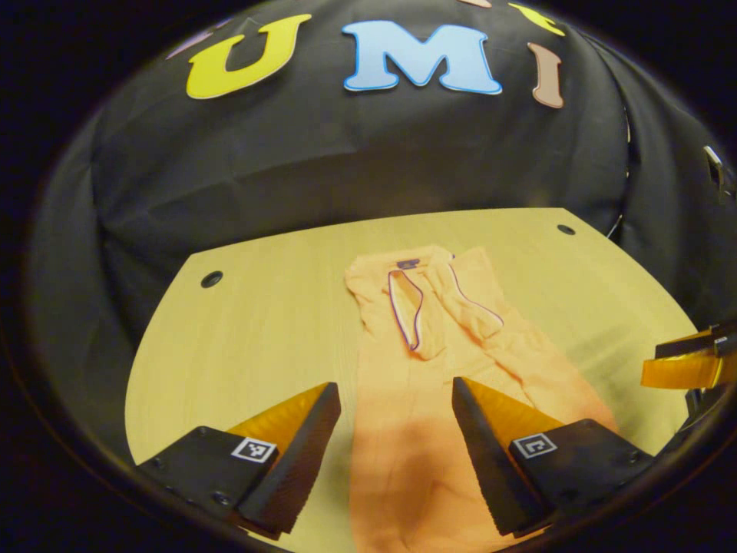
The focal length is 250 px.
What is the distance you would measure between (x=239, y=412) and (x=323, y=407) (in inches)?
8.85

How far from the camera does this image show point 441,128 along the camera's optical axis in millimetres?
487

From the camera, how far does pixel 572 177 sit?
21.59 inches

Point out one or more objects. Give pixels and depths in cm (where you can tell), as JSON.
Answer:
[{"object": "small dark tag", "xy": [407, 263], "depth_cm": 44.9}, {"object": "small square black-and-white marker", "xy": [253, 449]}, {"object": "light wood tabletop", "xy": [248, 330], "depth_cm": 35.5}, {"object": "orange shirt", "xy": [432, 361], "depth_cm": 27.2}]

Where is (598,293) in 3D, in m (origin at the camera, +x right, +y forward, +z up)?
(0.439, 0.317, -0.035)

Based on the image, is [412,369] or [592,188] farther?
[592,188]

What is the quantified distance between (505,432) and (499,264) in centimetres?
41.8

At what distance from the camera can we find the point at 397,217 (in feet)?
2.071

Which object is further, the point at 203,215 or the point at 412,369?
the point at 203,215

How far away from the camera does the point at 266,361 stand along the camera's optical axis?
0.305 meters

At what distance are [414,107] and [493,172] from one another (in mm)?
297

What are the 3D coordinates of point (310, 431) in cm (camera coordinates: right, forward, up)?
(-2.7, 8.5, -7.5)

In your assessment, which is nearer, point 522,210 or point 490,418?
point 490,418

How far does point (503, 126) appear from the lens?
0.473 metres

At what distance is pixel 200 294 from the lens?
444 millimetres

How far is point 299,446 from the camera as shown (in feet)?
0.235

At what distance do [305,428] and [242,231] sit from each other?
63.8cm

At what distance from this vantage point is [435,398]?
0.773 feet
